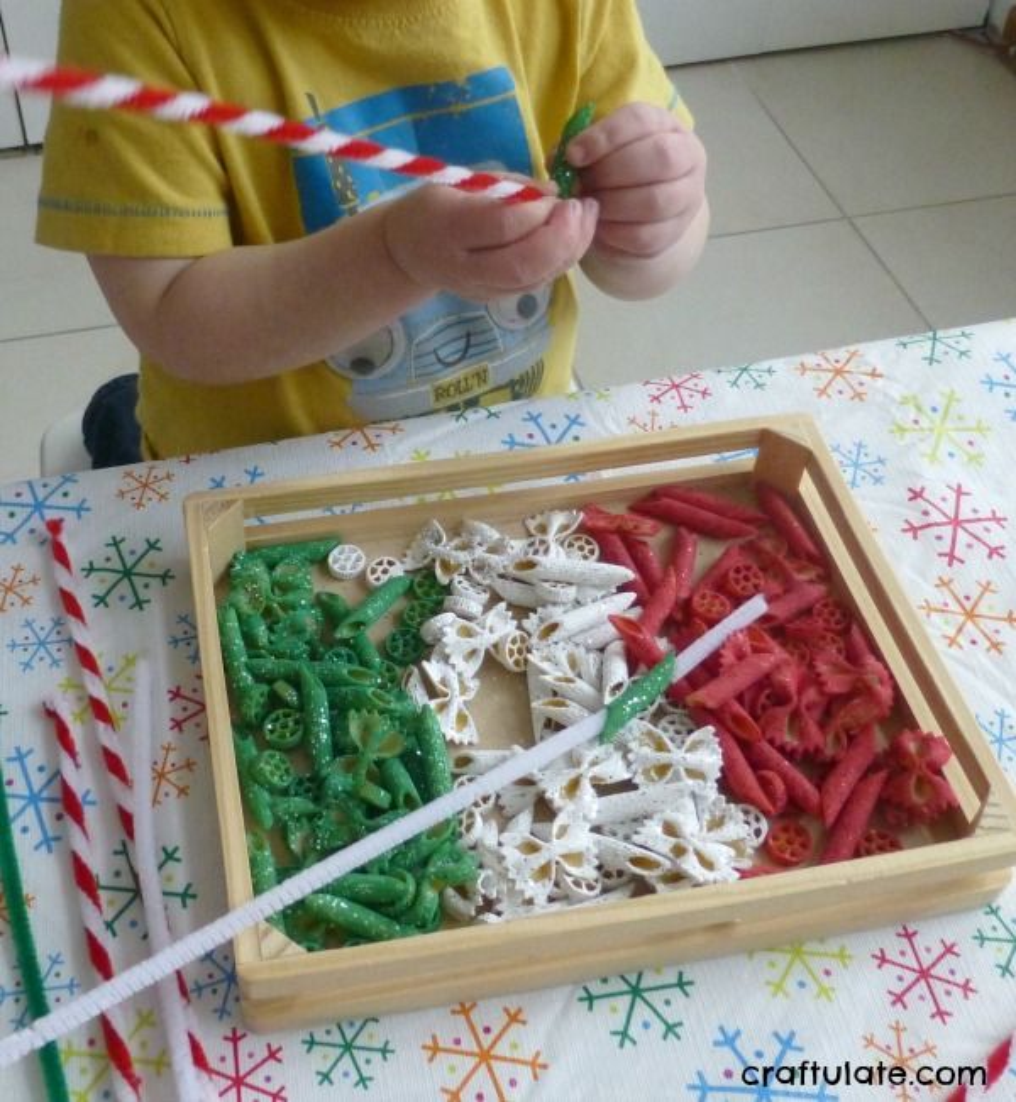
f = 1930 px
Camera-to-green glittery pasta near (354, 918) range? [cm]
Answer: Estimated at 72.4 cm.
Quick one: depth of the point at (913, 782)? [cm]
Answer: I'd say 76.6 cm.
Give the depth of the point at (312, 506) relative to the camera. [cm]
Answer: 86.4 cm or so.
